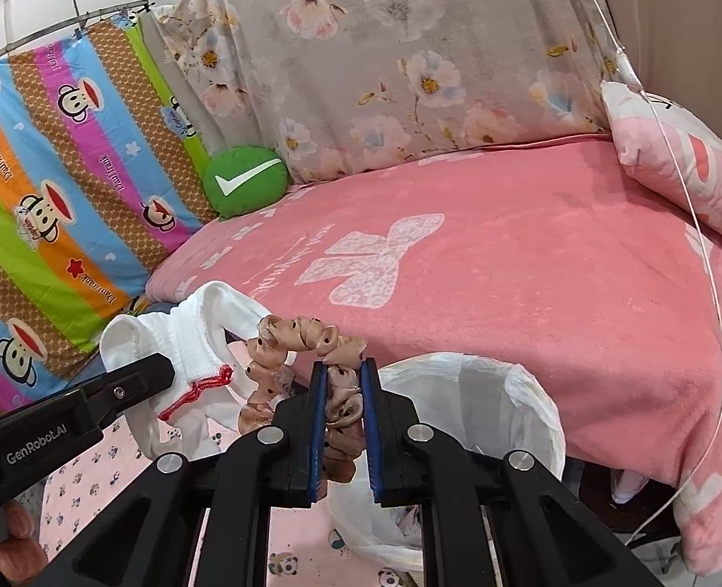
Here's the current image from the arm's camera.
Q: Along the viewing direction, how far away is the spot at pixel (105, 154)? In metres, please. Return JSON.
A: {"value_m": 0.797}
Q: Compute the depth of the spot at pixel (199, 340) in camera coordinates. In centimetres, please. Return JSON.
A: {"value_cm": 15.2}
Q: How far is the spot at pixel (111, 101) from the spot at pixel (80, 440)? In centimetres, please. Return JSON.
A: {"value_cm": 131.9}
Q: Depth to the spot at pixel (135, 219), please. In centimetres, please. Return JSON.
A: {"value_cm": 94.4}
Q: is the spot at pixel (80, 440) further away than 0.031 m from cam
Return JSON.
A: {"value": true}
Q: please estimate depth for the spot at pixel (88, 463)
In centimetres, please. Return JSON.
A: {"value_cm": 41.7}
